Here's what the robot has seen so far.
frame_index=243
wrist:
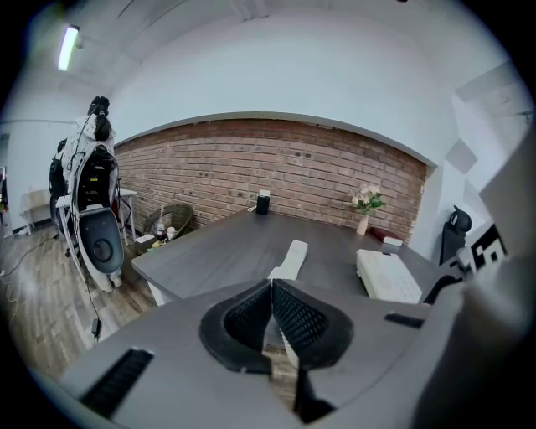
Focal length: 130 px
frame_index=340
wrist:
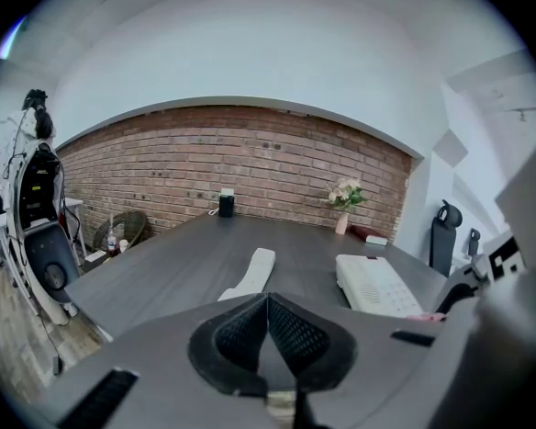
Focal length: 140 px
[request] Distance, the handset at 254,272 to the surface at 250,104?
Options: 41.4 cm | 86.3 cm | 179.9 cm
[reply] 86.3 cm
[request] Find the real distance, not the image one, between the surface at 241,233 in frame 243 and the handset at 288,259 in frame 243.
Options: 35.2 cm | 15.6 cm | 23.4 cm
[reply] 23.4 cm
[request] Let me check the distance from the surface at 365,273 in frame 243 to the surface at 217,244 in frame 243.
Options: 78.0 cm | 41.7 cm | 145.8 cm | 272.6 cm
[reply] 41.7 cm
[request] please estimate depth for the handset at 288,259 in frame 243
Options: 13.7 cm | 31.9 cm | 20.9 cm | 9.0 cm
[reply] 31.9 cm
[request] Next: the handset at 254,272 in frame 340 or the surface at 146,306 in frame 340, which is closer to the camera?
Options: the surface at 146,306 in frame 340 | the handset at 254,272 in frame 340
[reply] the surface at 146,306 in frame 340
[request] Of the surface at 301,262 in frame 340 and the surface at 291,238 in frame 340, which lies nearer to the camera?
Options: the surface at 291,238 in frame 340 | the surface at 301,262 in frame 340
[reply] the surface at 301,262 in frame 340
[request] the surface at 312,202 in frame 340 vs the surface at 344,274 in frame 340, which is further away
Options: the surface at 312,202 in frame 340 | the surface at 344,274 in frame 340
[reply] the surface at 312,202 in frame 340
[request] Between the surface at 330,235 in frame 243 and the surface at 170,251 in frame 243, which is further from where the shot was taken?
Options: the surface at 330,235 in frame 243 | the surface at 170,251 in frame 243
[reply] the surface at 330,235 in frame 243
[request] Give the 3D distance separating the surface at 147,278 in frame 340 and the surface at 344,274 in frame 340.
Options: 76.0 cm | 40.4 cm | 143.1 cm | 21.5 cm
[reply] 40.4 cm
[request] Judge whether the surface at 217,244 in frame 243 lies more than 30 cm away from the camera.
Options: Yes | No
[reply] Yes
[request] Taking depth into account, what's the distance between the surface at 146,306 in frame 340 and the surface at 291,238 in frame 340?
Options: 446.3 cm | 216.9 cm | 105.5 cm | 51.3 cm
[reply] 51.3 cm
